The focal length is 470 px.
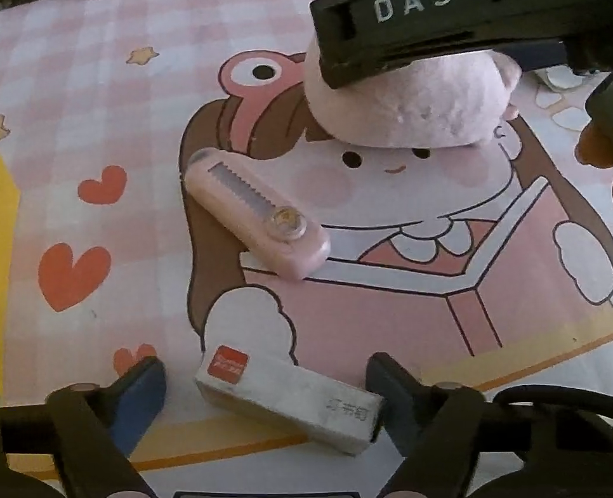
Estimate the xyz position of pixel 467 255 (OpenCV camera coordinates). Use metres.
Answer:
(0.070, 0.003, 0.198)

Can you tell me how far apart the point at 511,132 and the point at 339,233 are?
12.8 centimetres

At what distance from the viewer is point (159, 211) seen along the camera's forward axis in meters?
0.20

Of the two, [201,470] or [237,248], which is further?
[237,248]

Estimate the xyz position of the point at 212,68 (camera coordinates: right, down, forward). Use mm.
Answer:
(-54, -107, 263)

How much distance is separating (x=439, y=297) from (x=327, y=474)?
83mm

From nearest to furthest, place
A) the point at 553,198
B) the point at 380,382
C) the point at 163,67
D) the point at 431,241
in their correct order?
the point at 380,382 → the point at 431,241 → the point at 553,198 → the point at 163,67

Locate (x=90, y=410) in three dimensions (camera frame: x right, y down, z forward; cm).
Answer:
(-4.4, 3.3, 8.5)

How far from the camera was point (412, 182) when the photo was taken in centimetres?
21.9

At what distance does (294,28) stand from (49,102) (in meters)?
0.16

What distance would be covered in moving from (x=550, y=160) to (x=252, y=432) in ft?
0.69

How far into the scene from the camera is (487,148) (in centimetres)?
23.7

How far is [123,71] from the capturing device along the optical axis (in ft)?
0.85

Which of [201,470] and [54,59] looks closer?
[201,470]

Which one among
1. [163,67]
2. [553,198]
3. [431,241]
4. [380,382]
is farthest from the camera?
[163,67]

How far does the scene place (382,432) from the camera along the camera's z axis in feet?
0.51

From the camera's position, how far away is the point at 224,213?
0.618 ft

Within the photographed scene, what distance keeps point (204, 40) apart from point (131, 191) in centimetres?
13.2

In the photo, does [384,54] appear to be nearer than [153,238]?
Yes

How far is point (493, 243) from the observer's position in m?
0.20

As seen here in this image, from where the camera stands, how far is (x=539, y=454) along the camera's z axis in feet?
0.23

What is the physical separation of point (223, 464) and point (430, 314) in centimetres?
9.6

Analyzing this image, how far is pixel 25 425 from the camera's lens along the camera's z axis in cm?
7.9
